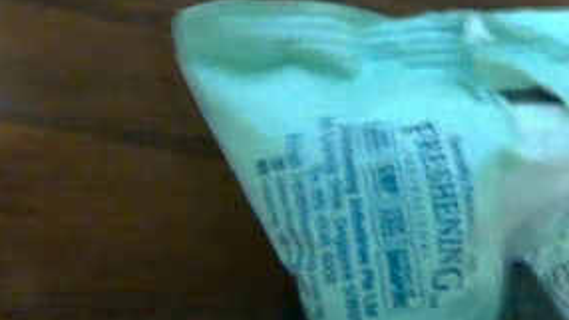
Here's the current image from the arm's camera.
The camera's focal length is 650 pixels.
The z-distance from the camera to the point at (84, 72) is 91 mm.
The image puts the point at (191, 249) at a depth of 99 mm.
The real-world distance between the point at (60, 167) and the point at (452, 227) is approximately 52 mm.
